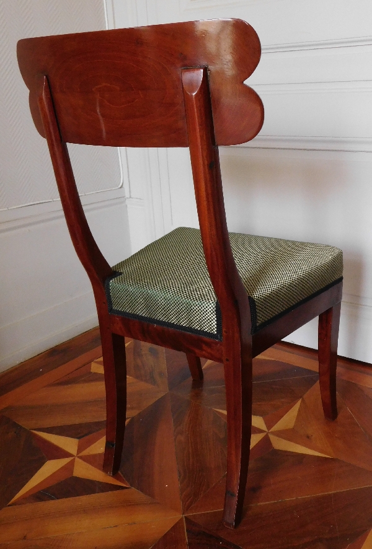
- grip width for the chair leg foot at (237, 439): 0.04 m.
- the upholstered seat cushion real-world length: 0.46 m.
